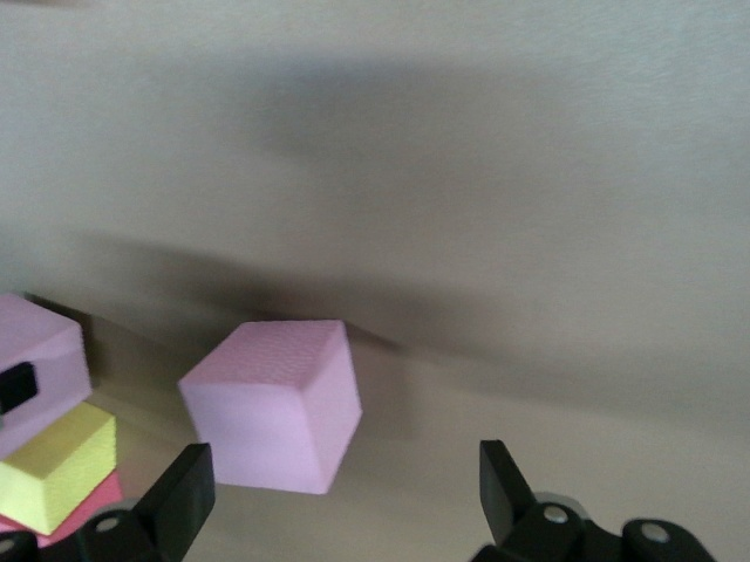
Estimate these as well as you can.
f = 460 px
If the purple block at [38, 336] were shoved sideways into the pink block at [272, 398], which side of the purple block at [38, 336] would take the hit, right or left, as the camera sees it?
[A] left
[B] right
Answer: B
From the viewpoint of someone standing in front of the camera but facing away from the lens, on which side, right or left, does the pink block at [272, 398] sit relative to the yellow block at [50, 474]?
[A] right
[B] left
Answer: A
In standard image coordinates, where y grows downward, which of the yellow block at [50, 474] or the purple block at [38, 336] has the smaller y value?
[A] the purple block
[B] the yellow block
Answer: A
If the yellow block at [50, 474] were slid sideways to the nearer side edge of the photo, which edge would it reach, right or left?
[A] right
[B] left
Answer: B
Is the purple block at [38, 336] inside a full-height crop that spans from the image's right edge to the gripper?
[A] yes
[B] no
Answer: B
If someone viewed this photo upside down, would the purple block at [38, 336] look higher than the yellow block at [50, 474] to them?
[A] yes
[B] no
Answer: B
